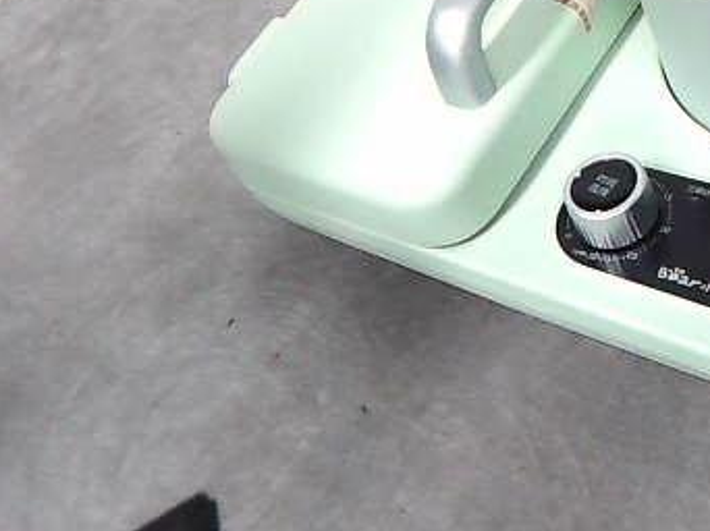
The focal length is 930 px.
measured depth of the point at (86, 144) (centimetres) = 69
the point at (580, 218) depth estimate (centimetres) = 35
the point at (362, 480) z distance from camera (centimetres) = 42
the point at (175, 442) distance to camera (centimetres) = 49
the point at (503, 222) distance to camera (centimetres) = 39
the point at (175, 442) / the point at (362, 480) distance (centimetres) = 12
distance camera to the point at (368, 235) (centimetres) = 43
